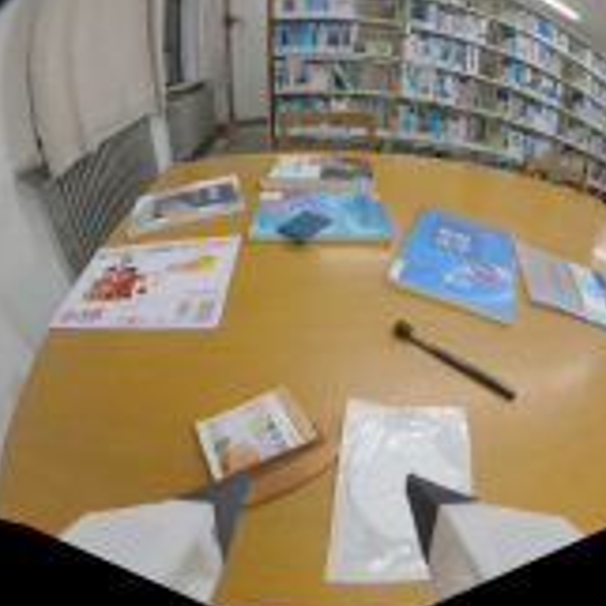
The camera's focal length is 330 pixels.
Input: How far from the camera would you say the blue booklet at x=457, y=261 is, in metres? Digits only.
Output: 0.516
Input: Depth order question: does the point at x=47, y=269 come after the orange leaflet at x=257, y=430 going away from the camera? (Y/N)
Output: Y
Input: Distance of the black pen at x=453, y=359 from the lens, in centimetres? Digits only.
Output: 37.4
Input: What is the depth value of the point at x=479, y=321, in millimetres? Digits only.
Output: 430
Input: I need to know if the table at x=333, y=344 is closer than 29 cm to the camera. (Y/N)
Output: N
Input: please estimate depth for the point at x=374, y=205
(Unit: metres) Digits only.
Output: 0.654
